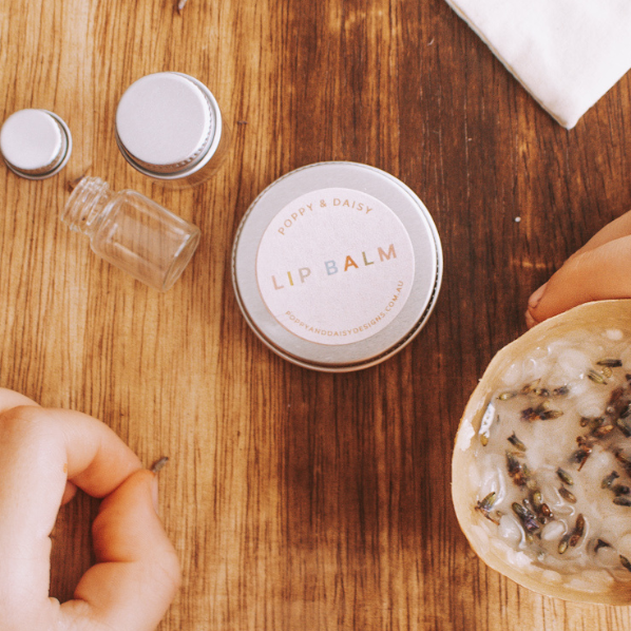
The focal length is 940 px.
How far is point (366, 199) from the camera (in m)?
0.248
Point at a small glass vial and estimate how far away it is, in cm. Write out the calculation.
Location: (132, 232)
Edge pixels: (70, 195), (187, 265)
Apparent size = √((187 - 70)² + (265 - 195)²) = 136 px
True size ≈ 3.7 cm
Depth = focal length · true size / apparent size = 940 · 3.7 / 136 = 25.6 cm
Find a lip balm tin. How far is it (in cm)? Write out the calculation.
Location: (336, 266)
Edge pixels: (251, 327), (422, 205)
Apparent size = √((422 - 251)² + (327 - 205)²) = 210 px
True size ≈ 5.6 cm
Depth = focal length · true size / apparent size = 940 · 5.6 / 210 = 25.1 cm
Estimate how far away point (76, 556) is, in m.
0.249
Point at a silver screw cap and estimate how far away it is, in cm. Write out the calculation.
Location: (167, 125)
Edge pixels: (156, 175), (178, 72)
Apparent size = √((178 - 156)² + (175 - 72)²) = 105 px
True size ≈ 2.7 cm
Depth = focal length · true size / apparent size = 940 · 2.7 / 105 = 24.2 cm
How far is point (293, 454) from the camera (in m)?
0.249
